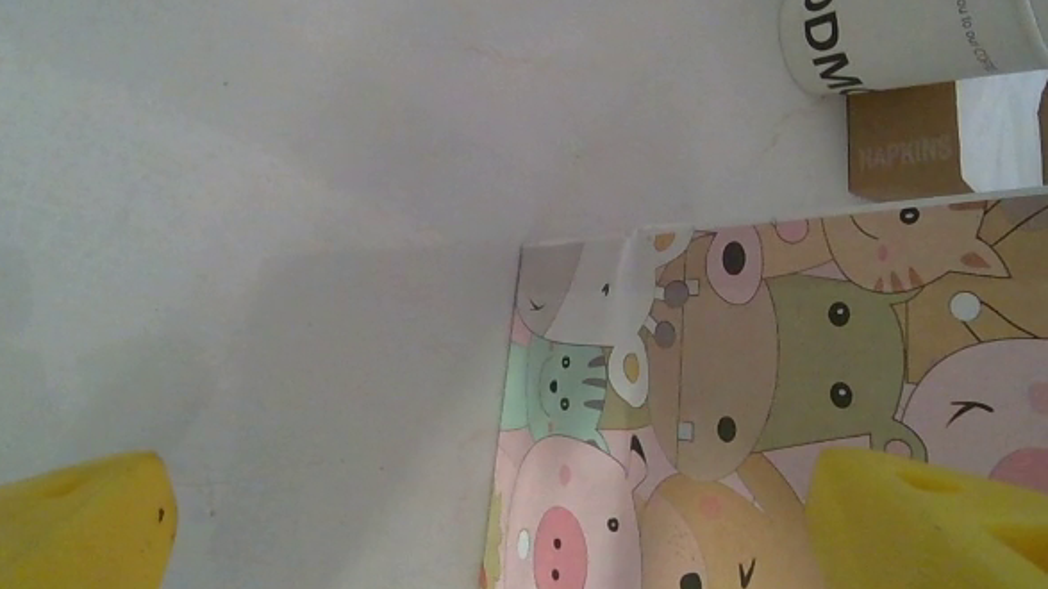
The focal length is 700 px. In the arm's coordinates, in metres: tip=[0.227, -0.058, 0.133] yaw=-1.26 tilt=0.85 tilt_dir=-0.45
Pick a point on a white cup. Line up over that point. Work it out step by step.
White cup: at (943, 2)
Spot straight below the gripper: (214, 401)
Gap right in the picture ≈ 0.279 m
Gap up in the picture ≈ 0.155 m
Picture right, in the arm's axes = (cos(yaw), sin(yaw)) = (cos(-1.26), sin(-1.26)) = (0.306, -0.952)
Picture up, in the arm's axes = (-sin(yaw), cos(yaw)) = (0.952, 0.306)
Move = gap right × picture right + gap up × picture up = 0.279 × (0.306, -0.952) + 0.155 × (0.952, 0.306) = (0.233, -0.218) m
Goal = tip + move = (0.227, -0.058) + (0.233, -0.218) = (0.460, -0.276) m
Distance to move = √(0.233² + (-0.218)²) = 0.319 m
Already lined up (within 0.02 m)? 0.319 ≥ 0.02, so no
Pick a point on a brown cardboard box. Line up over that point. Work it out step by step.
Brown cardboard box: at (902, 131)
Spot straight below the gripper: (214, 401)
Gap right in the picture ≈ 0.354 m
Gap up in the picture ≈ 0.120 m
Picture right, in the arm's axes = (cos(yaw), sin(yaw)) = (cos(-1.26), sin(-1.26)) = (0.306, -0.952)
Picture up, in the arm's axes = (-sin(yaw), cos(yaw)) = (0.952, 0.306)
Move = gap right × picture right + gap up × picture up = 0.354 × (0.306, -0.952) + 0.120 × (0.952, 0.306) = (0.223, -0.300) m
Goal = tip + move = (0.227, -0.058) + (0.223, -0.300) = (0.450, -0.358) m
Distance to move = √(0.223² + (-0.300)²) = 0.374 m
Already lined up (within 0.02 m)? 0.374 ≥ 0.02, so no
